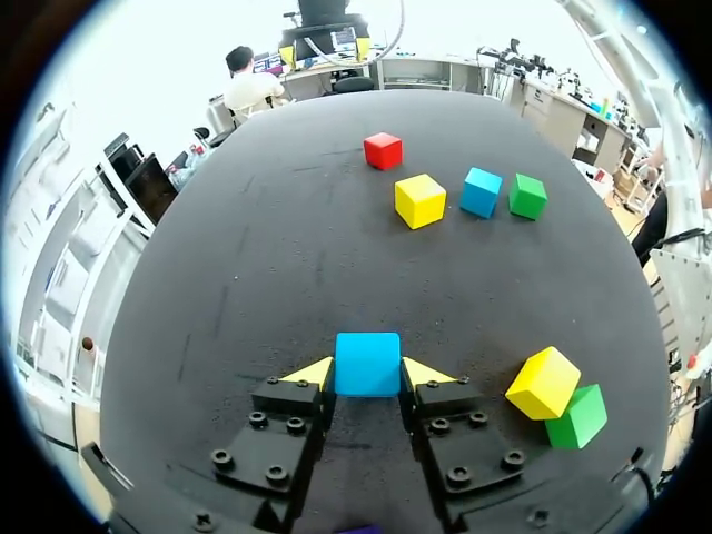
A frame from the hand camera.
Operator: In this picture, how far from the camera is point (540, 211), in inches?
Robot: About 6.8 in.
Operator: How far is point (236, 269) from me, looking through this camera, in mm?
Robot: Approximately 184 mm.
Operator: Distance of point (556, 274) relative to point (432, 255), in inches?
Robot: ~4.5 in
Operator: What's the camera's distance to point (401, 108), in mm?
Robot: 368 mm, roughly.
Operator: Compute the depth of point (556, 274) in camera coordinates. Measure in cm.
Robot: Roughly 15.1 cm.
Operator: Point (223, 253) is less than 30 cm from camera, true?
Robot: yes
